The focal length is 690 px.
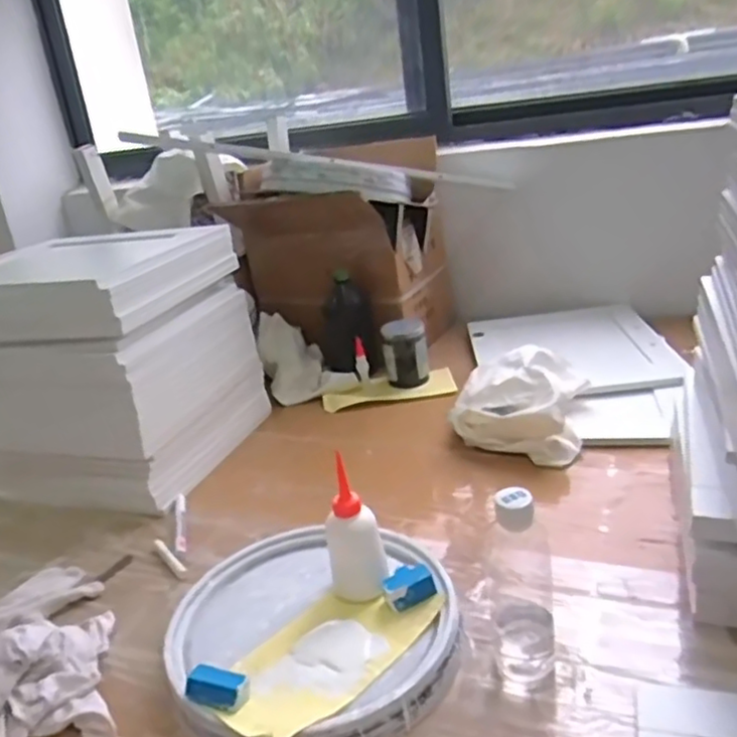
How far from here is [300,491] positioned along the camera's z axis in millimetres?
1006

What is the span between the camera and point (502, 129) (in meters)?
1.499

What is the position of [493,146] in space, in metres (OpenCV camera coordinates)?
(0.261, -0.463, 1.443)

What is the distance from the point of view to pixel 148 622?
2.576 ft

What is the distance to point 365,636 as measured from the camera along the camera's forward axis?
681 mm

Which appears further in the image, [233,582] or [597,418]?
[597,418]

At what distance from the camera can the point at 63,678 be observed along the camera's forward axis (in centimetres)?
67.6

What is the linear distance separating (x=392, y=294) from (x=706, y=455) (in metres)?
0.705

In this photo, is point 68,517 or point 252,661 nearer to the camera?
point 252,661

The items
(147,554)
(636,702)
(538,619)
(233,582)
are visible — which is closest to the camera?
(636,702)

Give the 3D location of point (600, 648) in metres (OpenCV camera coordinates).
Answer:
(0.217, 0.262, 0.652)

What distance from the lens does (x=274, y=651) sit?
68.1 cm

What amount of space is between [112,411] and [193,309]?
20.6cm

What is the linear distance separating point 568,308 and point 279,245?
0.614 metres

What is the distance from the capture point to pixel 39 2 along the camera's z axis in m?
1.737

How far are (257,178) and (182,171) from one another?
0.142 m

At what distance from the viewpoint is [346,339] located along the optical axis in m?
1.307

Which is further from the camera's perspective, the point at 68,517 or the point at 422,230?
the point at 422,230

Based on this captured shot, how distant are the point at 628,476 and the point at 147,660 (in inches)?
24.62

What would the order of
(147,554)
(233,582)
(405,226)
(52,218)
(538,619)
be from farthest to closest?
(52,218)
(405,226)
(147,554)
(233,582)
(538,619)

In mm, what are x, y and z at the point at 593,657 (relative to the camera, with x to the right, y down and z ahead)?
(208, 268, 645)

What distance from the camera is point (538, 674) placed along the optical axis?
0.636m

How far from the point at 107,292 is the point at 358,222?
52.0 centimetres
